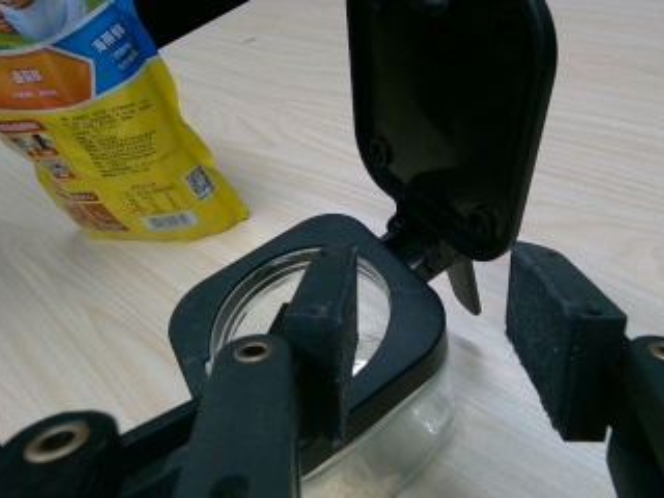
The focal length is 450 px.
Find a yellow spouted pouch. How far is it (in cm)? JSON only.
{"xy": [67, 88], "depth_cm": 22.0}
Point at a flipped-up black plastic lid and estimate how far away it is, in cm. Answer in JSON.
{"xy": [453, 59], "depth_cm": 10.7}
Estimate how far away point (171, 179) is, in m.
0.27
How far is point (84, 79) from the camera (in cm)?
22.0
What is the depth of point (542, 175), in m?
0.29
